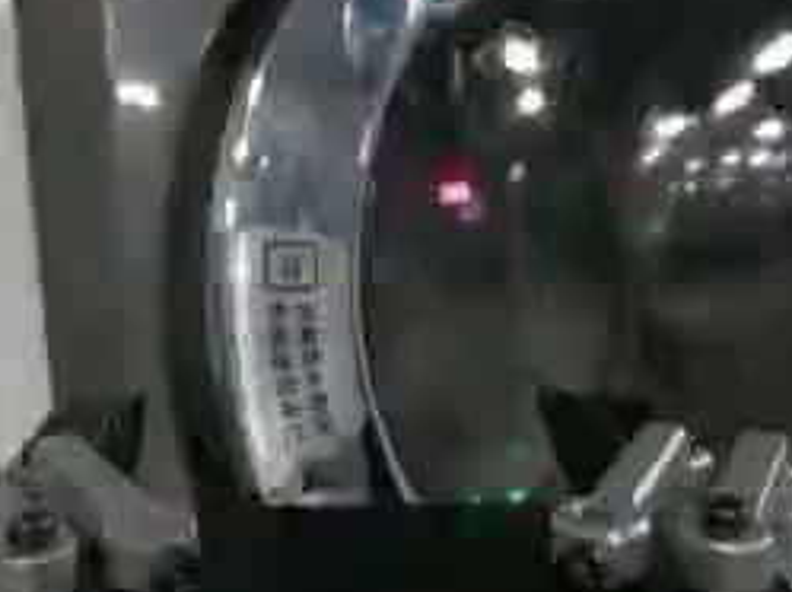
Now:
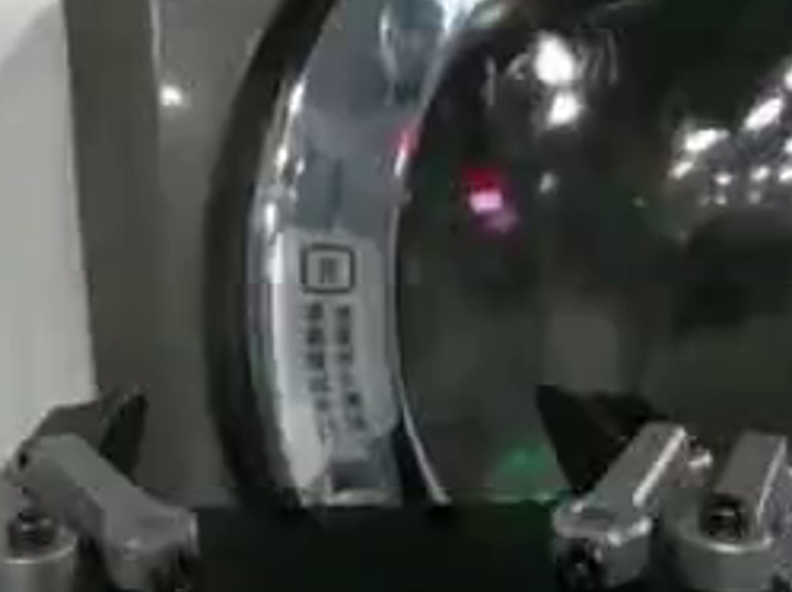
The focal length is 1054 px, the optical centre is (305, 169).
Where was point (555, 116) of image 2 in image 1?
[521, 104]
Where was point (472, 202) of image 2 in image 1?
[439, 194]
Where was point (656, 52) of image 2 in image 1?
[623, 37]
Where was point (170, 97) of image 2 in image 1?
[125, 93]
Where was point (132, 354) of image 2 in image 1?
[90, 357]
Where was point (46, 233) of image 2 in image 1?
[9, 236]
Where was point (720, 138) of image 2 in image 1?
[689, 123]
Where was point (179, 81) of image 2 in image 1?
[134, 76]
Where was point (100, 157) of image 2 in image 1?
[53, 155]
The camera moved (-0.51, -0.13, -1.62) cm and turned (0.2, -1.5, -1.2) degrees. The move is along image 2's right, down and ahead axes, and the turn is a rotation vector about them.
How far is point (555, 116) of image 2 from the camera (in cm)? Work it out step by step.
Match in image 1: (521, 104)
Lens distortion: small
Without the rotation = (521, 104) rotated by (-0.2, 1.5, 1.2) degrees = (551, 112)
Shift in x = 551 - 555 = -4 px, too small to triangulate
Depth by eye ≈ 57.9 cm
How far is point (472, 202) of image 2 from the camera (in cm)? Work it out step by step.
Match in image 1: (439, 194)
Lens distortion: small
Without the rotation = (439, 194) rotated by (-0.2, 1.5, 1.2) degrees = (467, 201)
Shift in x = 467 - 472 = -5 px, too small to triangulate
Depth by eye ≈ 55.9 cm
